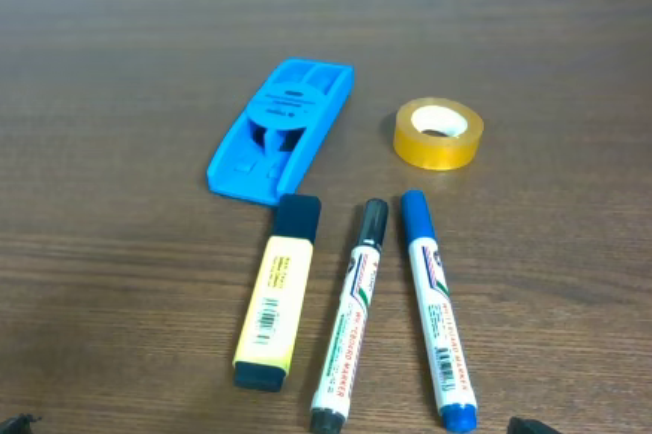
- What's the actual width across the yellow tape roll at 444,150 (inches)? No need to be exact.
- Just about 2 inches.
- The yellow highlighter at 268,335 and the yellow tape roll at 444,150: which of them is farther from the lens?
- the yellow tape roll
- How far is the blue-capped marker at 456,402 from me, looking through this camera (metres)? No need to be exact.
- It's roughly 0.20 metres from the lens.
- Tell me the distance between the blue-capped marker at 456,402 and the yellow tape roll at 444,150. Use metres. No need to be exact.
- Around 0.17 metres, point to point.
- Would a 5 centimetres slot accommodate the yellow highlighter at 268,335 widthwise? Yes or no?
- Yes
